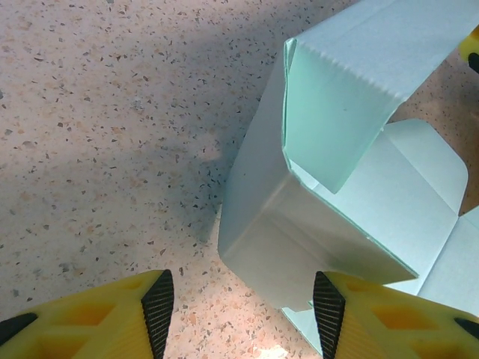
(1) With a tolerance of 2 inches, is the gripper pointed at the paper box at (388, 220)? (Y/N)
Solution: N
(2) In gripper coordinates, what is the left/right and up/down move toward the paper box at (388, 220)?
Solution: 4.2 inches right and 2.0 inches down
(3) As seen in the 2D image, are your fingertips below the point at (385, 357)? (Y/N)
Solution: N
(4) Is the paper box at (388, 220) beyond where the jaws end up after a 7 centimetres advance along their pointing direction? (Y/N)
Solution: Y
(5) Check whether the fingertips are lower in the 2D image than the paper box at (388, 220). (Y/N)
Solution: Y
